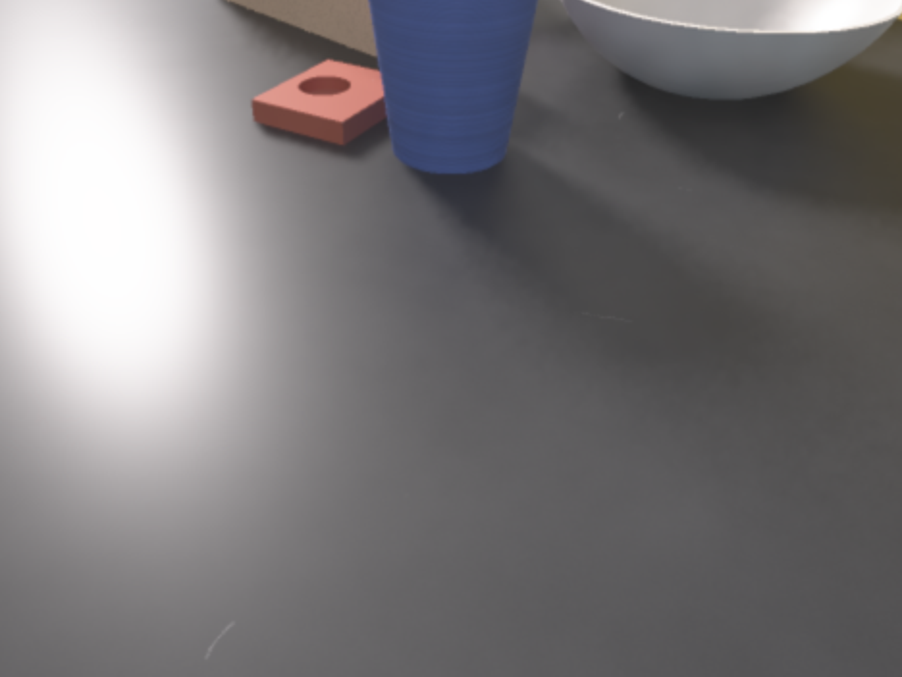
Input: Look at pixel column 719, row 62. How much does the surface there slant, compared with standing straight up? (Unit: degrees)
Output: 35 deg.
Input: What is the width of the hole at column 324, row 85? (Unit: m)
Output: 0.026 meters.
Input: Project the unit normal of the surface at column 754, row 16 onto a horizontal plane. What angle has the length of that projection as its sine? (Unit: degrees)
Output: 42 deg.
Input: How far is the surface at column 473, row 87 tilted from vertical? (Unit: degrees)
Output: 8 deg.
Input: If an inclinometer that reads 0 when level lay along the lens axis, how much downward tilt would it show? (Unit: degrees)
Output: 38 deg.
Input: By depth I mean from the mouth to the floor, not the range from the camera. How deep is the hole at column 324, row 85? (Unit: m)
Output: 0.007 meters.
